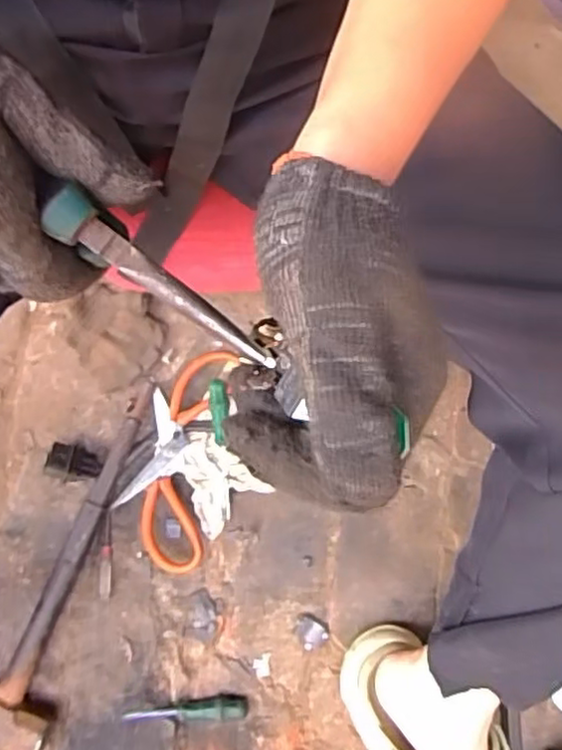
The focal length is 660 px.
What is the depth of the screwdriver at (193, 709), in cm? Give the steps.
Opposite edges: (123, 714), (249, 712)
True size across the line of sight ≈ 12.3 cm
Size in pixels = sqrt((249 - 123)^2 + (714 - 712)^2) = 126 px
Depth = focal length * true size / size in pixels = 660 * 12.3 / 126 = 64.4 cm
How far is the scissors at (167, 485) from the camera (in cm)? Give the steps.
Opposite edges: (202, 352), (174, 577)
True size across the line of sight ≈ 23.8 cm
Size in pixels = sqrt((202 - 174)^2 + (577 - 352)^2) = 227 px
Depth = focal length * true size / size in pixels = 660 * 23.8 / 227 = 69.2 cm
